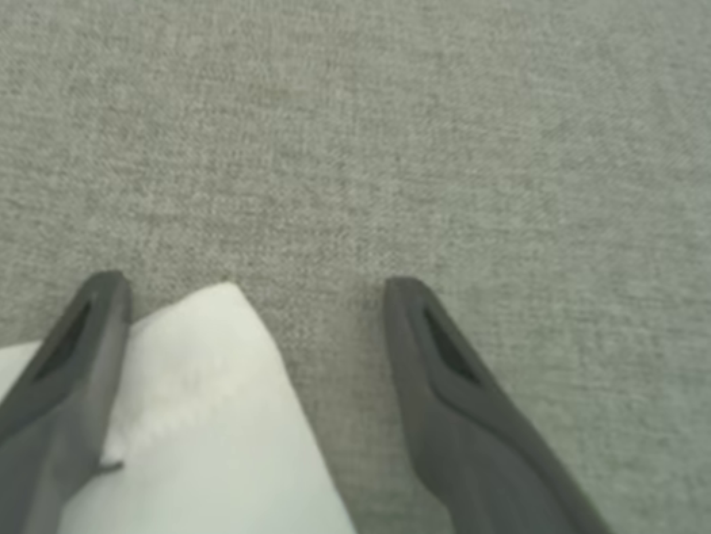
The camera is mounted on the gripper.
what depth is the spot at x=405, y=267 at
Answer:
Approximately 11.6 cm
What's the distance to the spot at x=704, y=346 from the camera position?
Answer:
Approximately 12.4 cm
How far off is the spot at x=438, y=285 from whoever took this picture?
Answer:
Approximately 11.6 cm
So how far away from us is the spot at x=397, y=91 in this picture?
Answer:
Approximately 13.6 cm
I want to know how far the spot at x=30, y=346 is from the camera.
Answer:
Approximately 9.3 cm
What is the distance between the camera and the spot at x=631, y=443?
Answer:
Approximately 11.2 cm
Along the viewing direction, how far away is the spot at x=141, y=190?
Answer:
Approximately 11.0 cm
